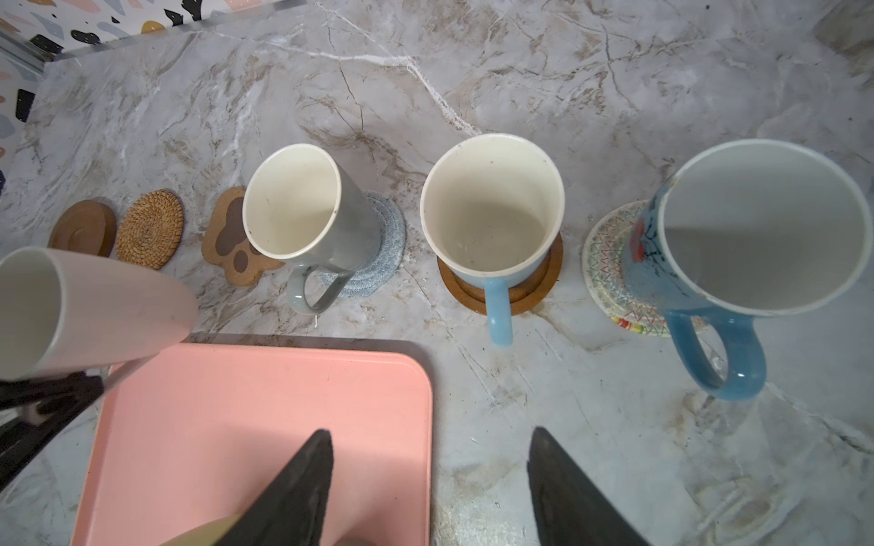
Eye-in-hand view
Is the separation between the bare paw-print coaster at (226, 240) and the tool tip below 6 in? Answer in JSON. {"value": false}
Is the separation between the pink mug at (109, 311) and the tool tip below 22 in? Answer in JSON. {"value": true}
